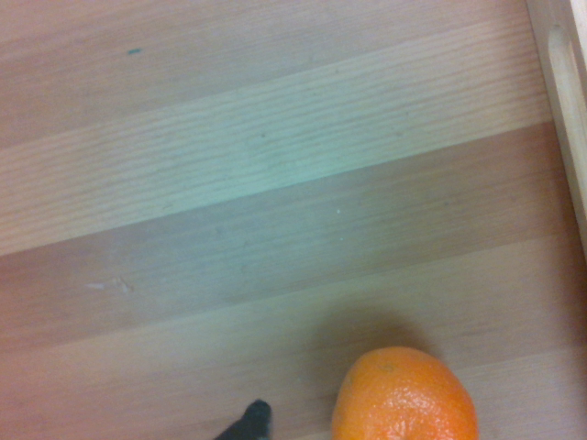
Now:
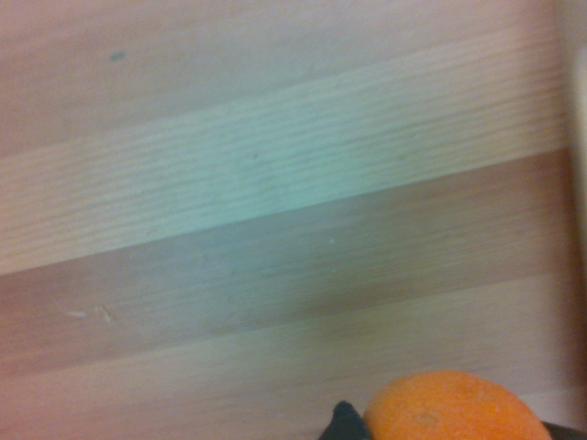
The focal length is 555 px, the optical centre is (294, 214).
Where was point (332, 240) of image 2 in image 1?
[337, 211]
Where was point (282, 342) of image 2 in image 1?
[292, 308]
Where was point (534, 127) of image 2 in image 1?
[518, 103]
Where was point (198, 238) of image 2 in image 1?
[212, 212]
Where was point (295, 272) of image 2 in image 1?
[304, 242]
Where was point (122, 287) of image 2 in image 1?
[140, 260]
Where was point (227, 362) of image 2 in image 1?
[240, 329]
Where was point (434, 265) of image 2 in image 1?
[431, 232]
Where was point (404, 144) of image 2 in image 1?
[401, 120]
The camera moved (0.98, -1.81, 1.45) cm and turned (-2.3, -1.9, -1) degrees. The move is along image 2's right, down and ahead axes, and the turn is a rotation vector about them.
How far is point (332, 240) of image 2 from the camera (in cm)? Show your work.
Match in image 1: (337, 211)
Lens distortion: small
Without the rotation = (337, 211) rotated by (2.3, 1.9, 1) degrees = (356, 190)
Shift in y = 190 - 240 = -50 px
Pixels from centre = 190 - 214 = -24 px
Depth = (focal length · move down - pixels from centre · move ahead) / shift = (555 · (-1.81) - (-24) · 1.45) / (-50) = (-1004.55 - (-34.8)) / (-50) = -969.75 / (-50) = 19.4 cm
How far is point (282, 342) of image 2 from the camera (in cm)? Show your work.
Match in image 1: (292, 308)
Lens distortion: small
Without the rotation = (292, 308) rotated by (2.3, 1.9, 1) degrees = (309, 285)
Shift in y = 285 - 342 = -57 px
Pixels from centre = 285 - 214 = 71 px
Depth = (focal length · move down - pixels from centre · move ahead) / shift = (555 · (-1.81) - 71 · 1.45) / (-57) = (-1004.55 - 102.95) / (-57) = -1107.5 / (-57) = 19.4 cm
